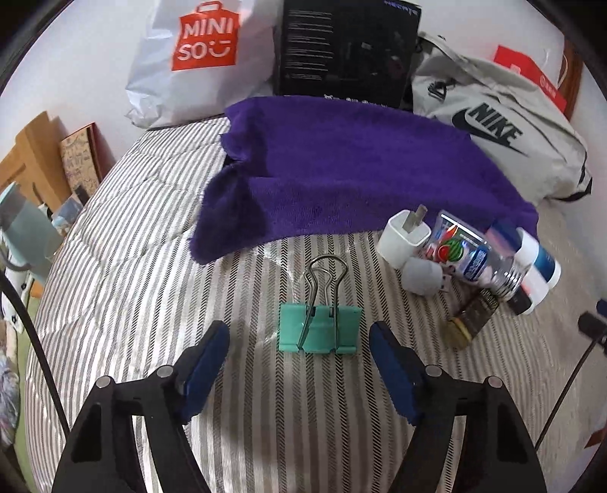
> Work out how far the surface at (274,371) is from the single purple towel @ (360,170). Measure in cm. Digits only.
19.0
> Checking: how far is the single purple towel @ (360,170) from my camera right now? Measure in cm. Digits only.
20.9
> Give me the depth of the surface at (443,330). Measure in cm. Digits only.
12.7
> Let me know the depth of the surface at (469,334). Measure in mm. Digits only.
115
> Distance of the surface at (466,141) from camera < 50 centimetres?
Yes.
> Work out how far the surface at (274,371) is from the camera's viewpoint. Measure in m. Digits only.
0.112
